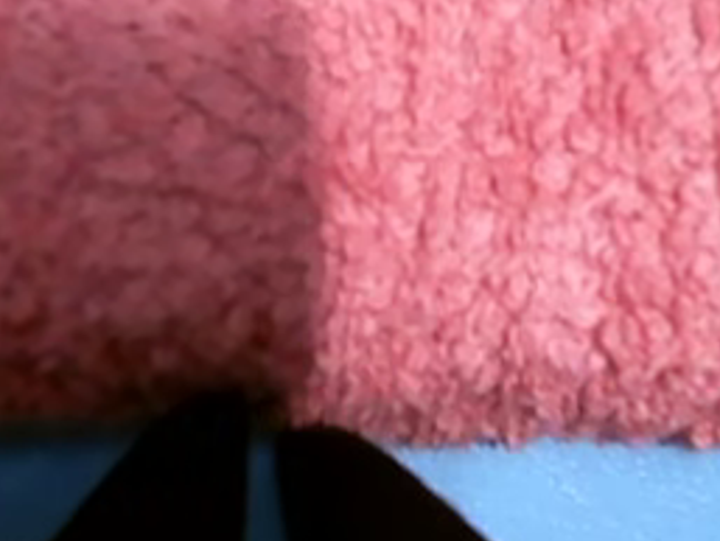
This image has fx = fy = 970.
Question: Find the distance between the spot at pixel (68, 46) and the camera.
Answer: Close to 10.2 cm.

Question: What's the distance to the spot at pixel (488, 315) from the camera position?
Answer: 11.1 cm.

Question: Looking at this photo, what's the depth of the spot at pixel (634, 262)?
Answer: I'd estimate 11.1 cm.

Question: the depth at the spot at pixel (522, 228)?
Answer: The depth is 11.0 cm.

Question: At what distance from the camera does the spot at pixel (642, 497) appear?
Answer: 12.4 cm from the camera.

Question: Find the distance between the spot at pixel (634, 262) and the spot at pixel (68, 46).
Answer: Looks like 6.7 cm.

Question: camera to the spot at pixel (556, 172) distance pls
Answer: About 10.9 cm from the camera.

Question: Compute the depth of the spot at pixel (642, 121) in camera coordinates.
Answer: The depth is 10.8 cm.

